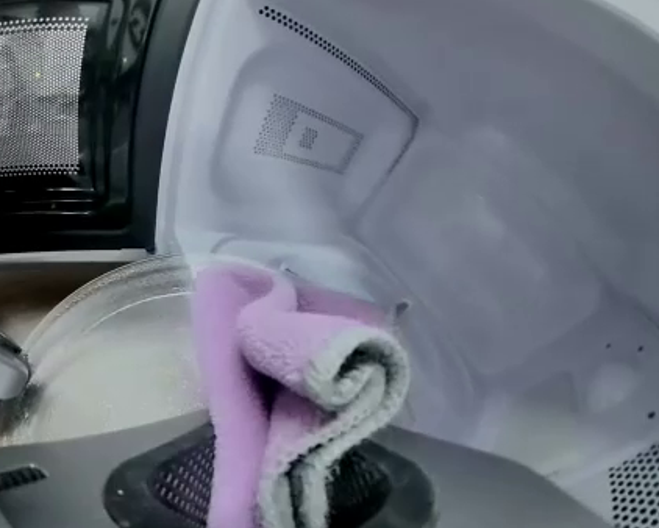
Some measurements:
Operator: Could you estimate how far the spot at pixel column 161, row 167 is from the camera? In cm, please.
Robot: Close to 13.9 cm.
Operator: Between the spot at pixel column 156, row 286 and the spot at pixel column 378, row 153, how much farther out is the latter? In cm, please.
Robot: Approximately 16.9 cm.
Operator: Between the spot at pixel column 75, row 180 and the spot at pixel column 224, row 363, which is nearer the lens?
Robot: The spot at pixel column 224, row 363, by the look of it.
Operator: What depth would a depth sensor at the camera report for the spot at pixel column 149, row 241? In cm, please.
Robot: Close to 17.0 cm.
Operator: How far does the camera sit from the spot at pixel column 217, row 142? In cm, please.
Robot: Its depth is about 15.2 cm.
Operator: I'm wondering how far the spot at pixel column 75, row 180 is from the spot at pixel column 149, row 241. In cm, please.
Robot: About 7.9 cm.
